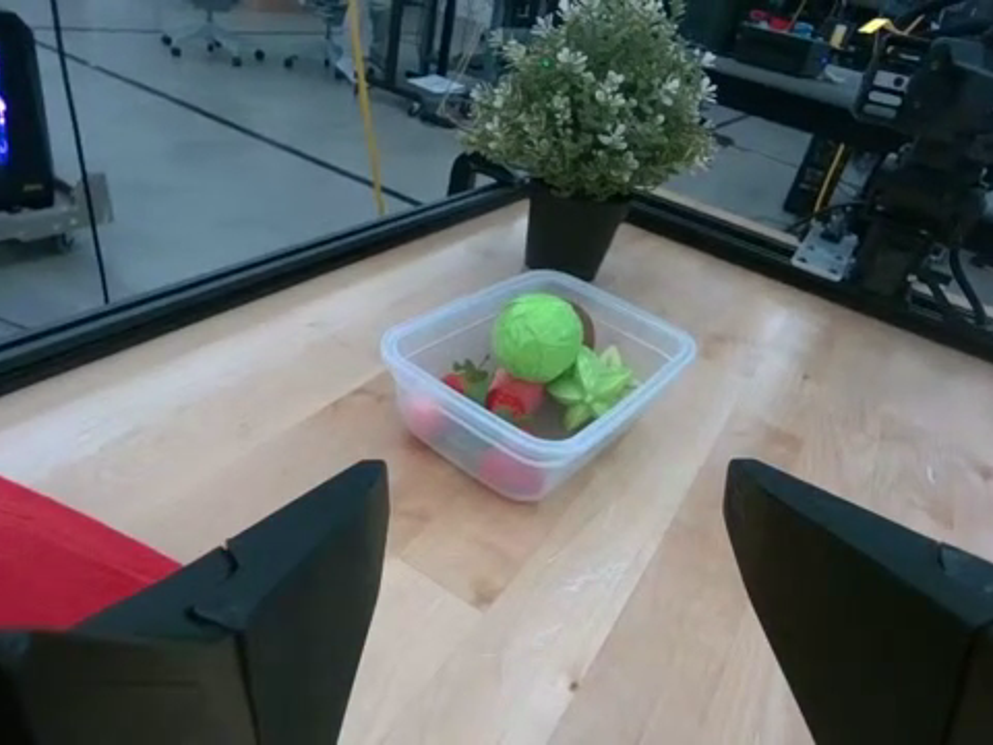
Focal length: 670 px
Question: how far forward along the gripper's pointing direction is the bright green leafy toy vegetable near [594, 383] relative to the finger tips
Give it in millimeters.
Answer: 242 millimetres

Question: Compute the lateral displacement of the bright green leafy toy vegetable near [594, 383] from the center of the fingertips. Give it in millimeters.
Answer: right 39 millimetres

